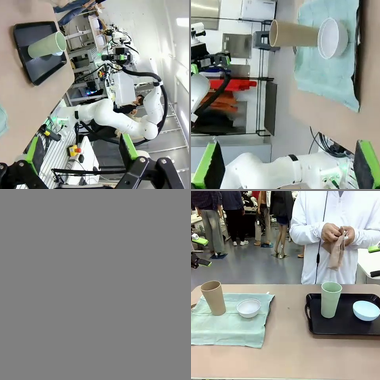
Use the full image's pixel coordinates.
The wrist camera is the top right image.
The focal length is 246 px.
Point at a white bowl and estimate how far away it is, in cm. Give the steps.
Pixel: (332, 36)
Edges: (333, 18), (333, 56)
Apparent span = 56 - 18 = 38 px
True span ≈ 10.7 cm
Distance from the camera = focal length · true span / apparent span = 246 · 10.7 / 38 = 69.3 cm
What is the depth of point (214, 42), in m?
3.955
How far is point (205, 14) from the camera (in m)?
3.870
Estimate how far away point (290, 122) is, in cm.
339.9
